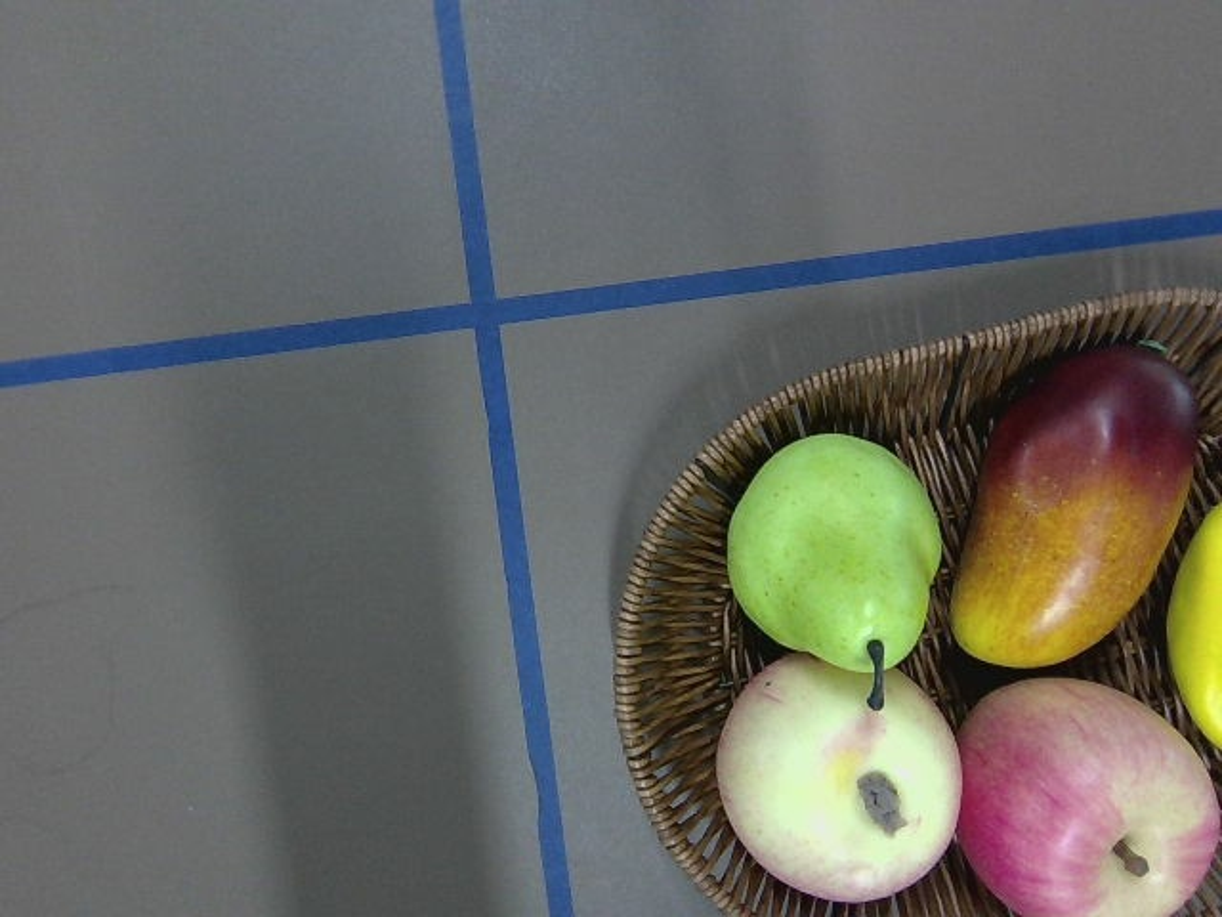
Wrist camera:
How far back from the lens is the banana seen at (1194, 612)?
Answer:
12.1 in
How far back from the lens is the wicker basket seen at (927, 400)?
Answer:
13.0 in
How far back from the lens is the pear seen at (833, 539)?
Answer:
11.0 in
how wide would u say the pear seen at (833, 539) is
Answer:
2.8 in
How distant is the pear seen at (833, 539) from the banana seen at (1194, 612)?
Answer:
5.5 in
